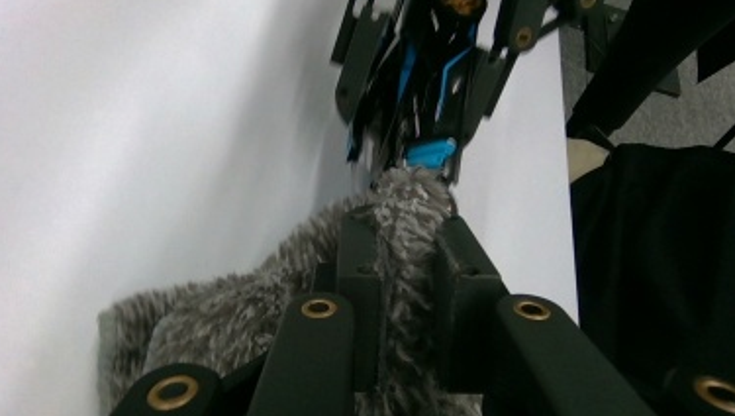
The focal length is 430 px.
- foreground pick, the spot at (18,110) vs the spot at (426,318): spot at (426,318)
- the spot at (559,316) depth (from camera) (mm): 71
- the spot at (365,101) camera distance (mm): 152
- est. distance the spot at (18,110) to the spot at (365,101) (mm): 150
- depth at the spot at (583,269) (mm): 286
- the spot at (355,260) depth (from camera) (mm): 86
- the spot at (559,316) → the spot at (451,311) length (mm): 18
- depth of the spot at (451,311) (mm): 79
